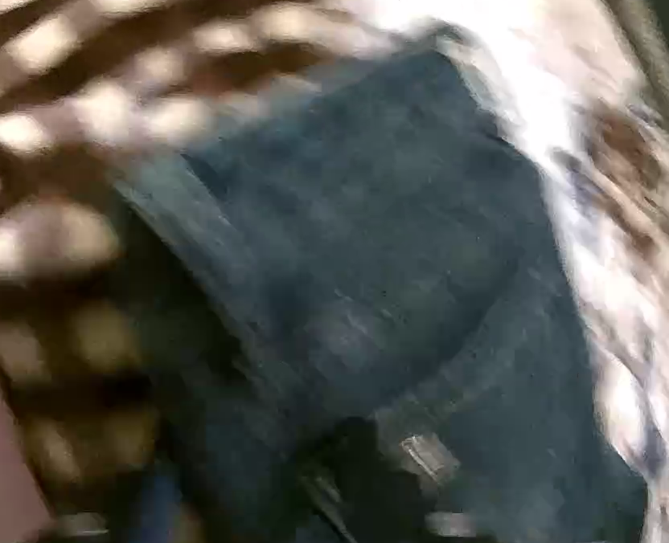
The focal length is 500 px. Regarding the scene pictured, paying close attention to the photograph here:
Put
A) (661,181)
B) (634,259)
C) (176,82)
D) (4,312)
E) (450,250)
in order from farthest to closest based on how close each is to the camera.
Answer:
(661,181) > (634,259) > (450,250) > (176,82) > (4,312)

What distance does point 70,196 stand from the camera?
11.4cm

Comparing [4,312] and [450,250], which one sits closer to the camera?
[4,312]

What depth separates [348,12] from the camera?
0.175 metres

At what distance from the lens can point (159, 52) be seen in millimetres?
132

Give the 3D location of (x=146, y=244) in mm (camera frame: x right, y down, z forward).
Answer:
(-49, -7, 121)

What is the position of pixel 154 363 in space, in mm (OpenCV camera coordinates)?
(-46, 23, 117)

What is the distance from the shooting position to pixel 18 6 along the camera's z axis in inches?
4.33

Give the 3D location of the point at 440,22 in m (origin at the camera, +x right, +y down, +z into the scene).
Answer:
(0.053, -0.116, 0.205)

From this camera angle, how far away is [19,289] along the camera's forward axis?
0.104m

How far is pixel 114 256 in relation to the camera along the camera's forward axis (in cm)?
11.8

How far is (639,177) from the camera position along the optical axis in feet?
1.032

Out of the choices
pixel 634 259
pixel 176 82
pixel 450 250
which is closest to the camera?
pixel 176 82

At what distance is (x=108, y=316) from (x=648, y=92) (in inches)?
19.84

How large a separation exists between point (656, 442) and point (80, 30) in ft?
1.274

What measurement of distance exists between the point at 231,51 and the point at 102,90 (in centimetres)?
4.5

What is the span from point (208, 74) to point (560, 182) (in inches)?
7.23

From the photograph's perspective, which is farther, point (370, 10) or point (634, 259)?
point (634, 259)

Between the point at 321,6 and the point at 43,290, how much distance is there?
14.1cm

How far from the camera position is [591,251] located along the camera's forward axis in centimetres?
24.3

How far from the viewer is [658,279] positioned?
0.307 m

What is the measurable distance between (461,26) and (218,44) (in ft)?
0.432

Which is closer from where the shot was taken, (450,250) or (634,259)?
(450,250)
